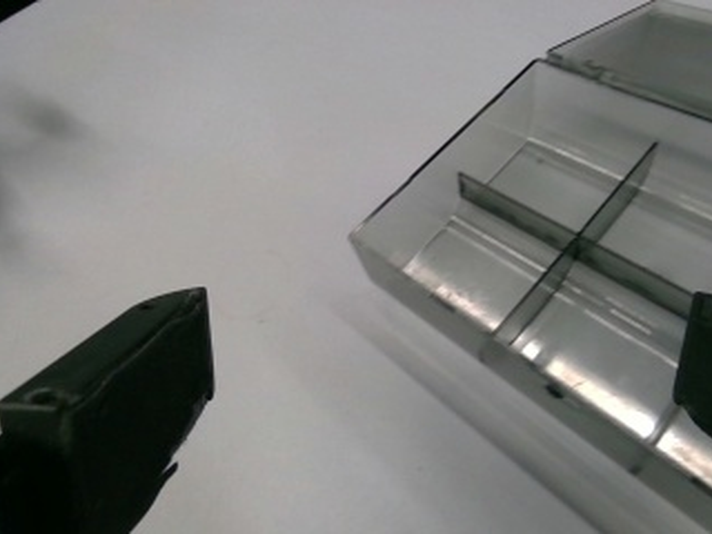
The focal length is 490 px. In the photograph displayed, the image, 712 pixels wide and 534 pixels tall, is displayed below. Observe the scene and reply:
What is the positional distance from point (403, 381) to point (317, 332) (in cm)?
4.6

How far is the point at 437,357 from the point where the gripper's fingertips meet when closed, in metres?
0.090

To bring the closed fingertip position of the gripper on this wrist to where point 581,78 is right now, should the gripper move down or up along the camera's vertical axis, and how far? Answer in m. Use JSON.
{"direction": "up", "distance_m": 0.086}

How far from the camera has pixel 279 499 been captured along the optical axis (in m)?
0.184

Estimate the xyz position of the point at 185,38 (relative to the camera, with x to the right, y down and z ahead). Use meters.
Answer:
(-0.135, -0.182, 0.394)

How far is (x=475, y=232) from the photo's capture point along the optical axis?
220mm

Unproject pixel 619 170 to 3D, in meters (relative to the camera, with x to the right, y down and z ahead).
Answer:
(0.122, -0.045, 0.215)

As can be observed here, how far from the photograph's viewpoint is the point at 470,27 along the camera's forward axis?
0.300 metres

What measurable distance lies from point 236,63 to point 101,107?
0.109m

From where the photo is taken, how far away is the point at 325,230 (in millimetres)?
247

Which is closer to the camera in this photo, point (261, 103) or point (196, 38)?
point (261, 103)

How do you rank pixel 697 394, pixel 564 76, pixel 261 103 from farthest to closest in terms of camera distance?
pixel 261 103 → pixel 564 76 → pixel 697 394

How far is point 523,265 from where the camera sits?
203 millimetres

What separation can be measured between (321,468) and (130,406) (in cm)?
13.4

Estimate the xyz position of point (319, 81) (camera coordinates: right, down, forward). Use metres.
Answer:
(-0.023, -0.120, 0.314)

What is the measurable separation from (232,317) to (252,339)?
0.71 inches

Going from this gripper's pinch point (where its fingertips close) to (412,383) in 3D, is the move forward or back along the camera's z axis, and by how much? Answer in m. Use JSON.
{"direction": "forward", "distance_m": 0.080}

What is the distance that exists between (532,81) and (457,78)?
74mm

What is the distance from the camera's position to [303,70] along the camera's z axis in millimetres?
326

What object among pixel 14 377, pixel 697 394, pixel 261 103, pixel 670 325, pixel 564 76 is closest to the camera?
pixel 697 394

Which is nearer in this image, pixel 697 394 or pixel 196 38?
pixel 697 394

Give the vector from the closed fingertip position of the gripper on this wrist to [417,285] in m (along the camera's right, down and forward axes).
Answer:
(0.004, 0.000, 0.057)

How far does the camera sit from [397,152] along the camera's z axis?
261 millimetres

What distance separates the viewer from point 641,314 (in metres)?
0.179

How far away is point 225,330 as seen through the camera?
9.15 inches

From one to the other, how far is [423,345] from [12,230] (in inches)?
11.02

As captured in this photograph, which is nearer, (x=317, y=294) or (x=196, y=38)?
(x=317, y=294)
